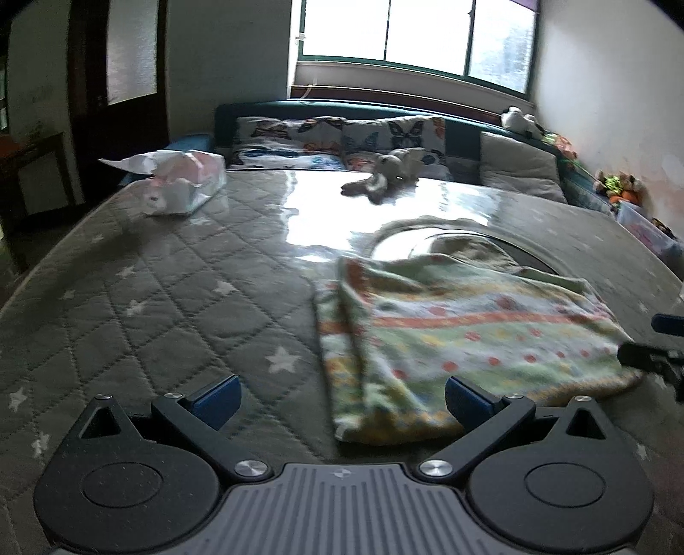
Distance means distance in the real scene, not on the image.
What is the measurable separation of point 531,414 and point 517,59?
3.24 m

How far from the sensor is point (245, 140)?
4.896 feet

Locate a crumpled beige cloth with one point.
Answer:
(470, 250)

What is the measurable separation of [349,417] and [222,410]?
8.3 centimetres

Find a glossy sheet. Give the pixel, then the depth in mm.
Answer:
[150,308], 240 mm

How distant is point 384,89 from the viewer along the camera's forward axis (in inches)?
79.36

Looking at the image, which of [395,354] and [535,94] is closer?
[395,354]

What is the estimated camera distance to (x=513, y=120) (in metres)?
1.64

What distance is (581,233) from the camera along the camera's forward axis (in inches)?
18.76

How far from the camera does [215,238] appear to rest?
0.34m

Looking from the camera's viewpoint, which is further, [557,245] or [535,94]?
[535,94]

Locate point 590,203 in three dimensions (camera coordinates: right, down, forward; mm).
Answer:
(1545, -604, 1482)

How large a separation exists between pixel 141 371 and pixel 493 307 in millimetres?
280

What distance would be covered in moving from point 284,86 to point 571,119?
6.967ft

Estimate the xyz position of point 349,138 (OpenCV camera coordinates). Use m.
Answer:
(0.027, -0.859, 1.531)

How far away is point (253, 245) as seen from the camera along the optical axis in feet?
1.07

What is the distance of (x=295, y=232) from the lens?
35.7cm

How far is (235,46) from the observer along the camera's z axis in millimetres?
1315

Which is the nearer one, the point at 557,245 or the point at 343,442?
the point at 343,442
